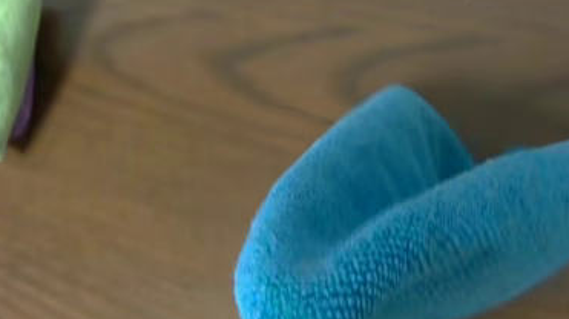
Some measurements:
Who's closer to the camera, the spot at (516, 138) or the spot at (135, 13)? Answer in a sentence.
Out of the spot at (516, 138) and the spot at (135, 13), closest to the camera is the spot at (516, 138).
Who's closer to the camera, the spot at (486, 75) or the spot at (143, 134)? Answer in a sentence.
Out of the spot at (486, 75) and the spot at (143, 134), closest to the camera is the spot at (486, 75).
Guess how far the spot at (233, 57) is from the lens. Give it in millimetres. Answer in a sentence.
The spot at (233, 57) has a depth from the camera of 359 millimetres.
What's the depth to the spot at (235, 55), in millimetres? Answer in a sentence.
From where the picture was taken, the spot at (235, 55) is about 359 millimetres away.
